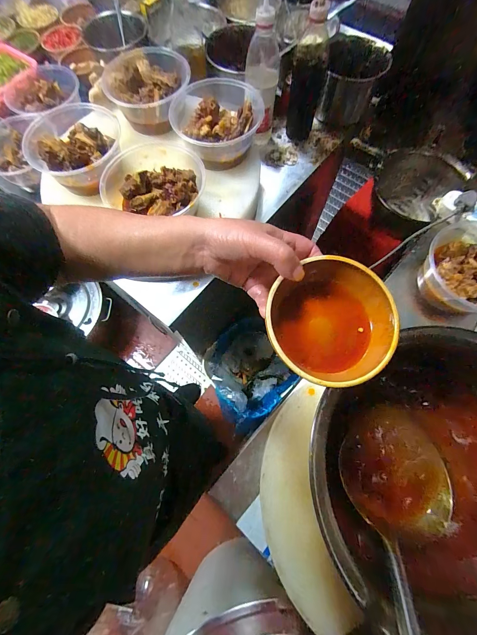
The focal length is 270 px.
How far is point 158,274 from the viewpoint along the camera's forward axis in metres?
0.309

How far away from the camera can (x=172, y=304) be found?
1.825ft

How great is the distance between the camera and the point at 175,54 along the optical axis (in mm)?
555

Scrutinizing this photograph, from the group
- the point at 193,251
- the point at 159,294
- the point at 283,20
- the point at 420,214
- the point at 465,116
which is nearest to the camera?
the point at 193,251

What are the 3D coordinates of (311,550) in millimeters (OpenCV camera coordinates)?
(98, 315, 373)

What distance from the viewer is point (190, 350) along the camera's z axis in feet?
4.260

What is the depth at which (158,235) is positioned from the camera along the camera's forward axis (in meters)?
0.283

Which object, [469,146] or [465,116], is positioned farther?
[469,146]

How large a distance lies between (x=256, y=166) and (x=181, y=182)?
0.181 m

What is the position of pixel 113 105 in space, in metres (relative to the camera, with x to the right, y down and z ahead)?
(-0.253, -0.425, 0.545)

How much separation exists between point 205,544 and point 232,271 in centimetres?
117.6

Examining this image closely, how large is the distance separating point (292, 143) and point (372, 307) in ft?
1.926

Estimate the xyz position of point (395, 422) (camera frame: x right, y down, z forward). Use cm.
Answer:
(20.2, 13.6, 36.2)

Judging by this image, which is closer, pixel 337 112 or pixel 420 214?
pixel 337 112

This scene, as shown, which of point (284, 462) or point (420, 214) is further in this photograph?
point (420, 214)

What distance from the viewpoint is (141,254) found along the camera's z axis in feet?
0.953

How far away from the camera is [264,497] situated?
1.356 ft

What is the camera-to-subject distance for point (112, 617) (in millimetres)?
716

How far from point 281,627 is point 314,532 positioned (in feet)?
0.960

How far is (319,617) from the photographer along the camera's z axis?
34.0 cm

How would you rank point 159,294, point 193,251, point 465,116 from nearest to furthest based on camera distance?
point 193,251 < point 159,294 < point 465,116

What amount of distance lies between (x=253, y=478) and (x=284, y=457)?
58mm

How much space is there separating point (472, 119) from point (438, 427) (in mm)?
885
